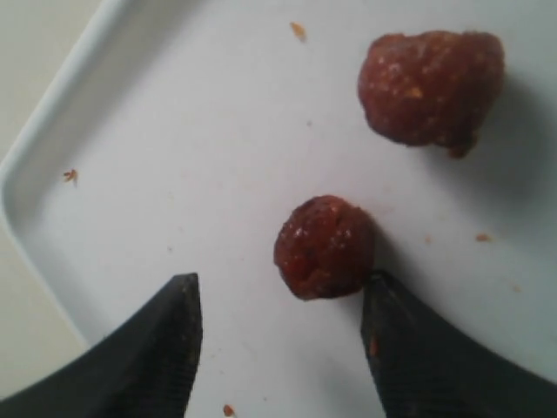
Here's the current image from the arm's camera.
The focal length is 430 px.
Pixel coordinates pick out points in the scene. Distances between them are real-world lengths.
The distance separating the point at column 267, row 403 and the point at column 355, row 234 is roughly 9.2 centimetres.
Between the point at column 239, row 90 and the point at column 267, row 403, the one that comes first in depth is the point at column 239, row 90.
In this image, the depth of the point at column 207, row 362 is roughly 17.3 centimetres.
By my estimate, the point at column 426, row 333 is 8.3 centimetres from the camera.
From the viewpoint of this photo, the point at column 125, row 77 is 14.3 centimetres away.
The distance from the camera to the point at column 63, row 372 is 7.3 centimetres.
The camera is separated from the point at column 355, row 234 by 11.0 centimetres.
